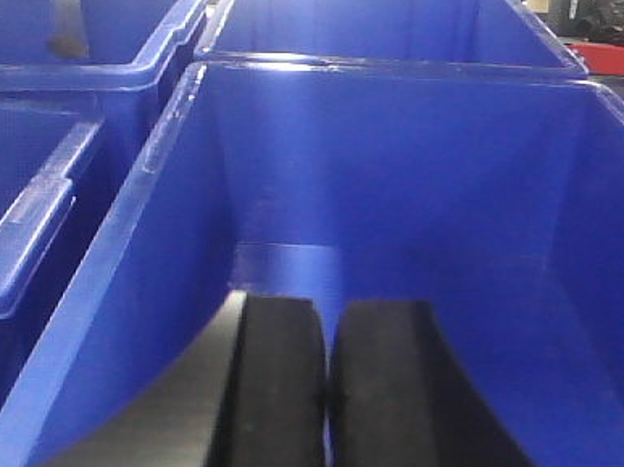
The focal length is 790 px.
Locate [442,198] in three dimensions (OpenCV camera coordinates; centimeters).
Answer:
(11.5, -3.1, 70.3)

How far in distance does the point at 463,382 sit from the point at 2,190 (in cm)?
53.4

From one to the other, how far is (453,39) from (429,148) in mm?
461

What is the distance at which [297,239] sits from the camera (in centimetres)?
72.3

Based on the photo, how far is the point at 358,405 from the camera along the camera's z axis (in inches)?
3.51

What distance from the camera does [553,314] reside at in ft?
2.135

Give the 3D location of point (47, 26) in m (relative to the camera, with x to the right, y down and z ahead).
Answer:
(-0.290, -0.227, 0.855)

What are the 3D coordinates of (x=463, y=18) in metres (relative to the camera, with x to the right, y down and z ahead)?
(0.209, -0.296, 1.076)

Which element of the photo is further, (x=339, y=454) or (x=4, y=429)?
(x=4, y=429)

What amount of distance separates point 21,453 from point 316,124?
442 mm

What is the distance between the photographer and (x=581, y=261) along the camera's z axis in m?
0.652

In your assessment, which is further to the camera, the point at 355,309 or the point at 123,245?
the point at 123,245

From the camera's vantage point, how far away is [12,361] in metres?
0.391

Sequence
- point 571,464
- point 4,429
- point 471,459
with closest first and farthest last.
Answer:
point 471,459
point 4,429
point 571,464

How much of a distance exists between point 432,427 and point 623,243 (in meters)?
0.533

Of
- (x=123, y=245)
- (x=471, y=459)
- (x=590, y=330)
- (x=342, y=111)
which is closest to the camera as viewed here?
(x=471, y=459)

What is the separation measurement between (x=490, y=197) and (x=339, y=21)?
1.561 ft

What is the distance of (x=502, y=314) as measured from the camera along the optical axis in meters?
0.650

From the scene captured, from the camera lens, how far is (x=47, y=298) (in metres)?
0.437

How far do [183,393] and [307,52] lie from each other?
1.038 m

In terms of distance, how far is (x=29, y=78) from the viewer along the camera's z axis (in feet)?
1.812

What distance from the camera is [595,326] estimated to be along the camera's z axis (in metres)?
0.613

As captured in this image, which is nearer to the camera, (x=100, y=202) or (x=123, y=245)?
(x=123, y=245)
